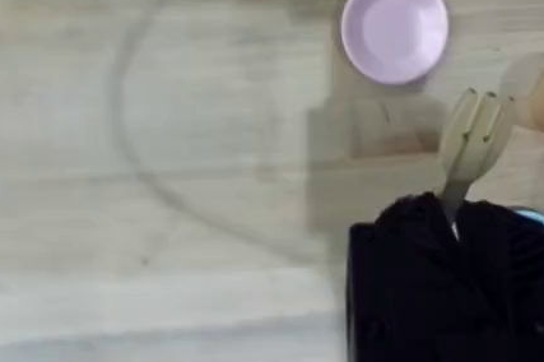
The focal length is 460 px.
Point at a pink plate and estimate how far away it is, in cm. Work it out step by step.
Location: (396, 17)
Opposite edges: (342, 26), (447, 26)
Apparent size = 447 - 342 = 105 px
Physical size: about 7.9 cm
Distance = focal length * physical size / apparent size = 460 * 7.9 / 105 = 34.6 cm
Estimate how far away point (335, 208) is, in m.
0.384
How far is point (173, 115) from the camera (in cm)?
35.3
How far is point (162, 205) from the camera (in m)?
0.371
